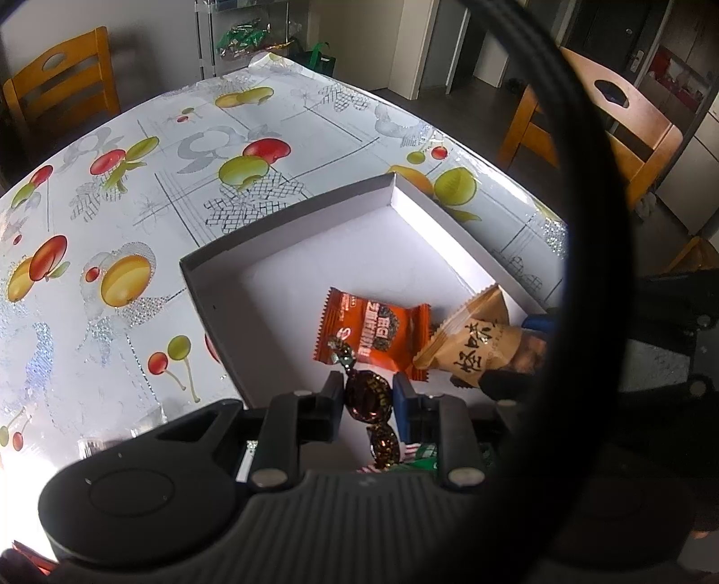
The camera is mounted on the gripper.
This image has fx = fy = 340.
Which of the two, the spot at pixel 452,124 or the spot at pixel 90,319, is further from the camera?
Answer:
spot at pixel 452,124
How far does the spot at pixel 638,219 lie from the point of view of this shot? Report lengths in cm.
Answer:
178.2
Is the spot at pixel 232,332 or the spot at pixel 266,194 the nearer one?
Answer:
spot at pixel 232,332
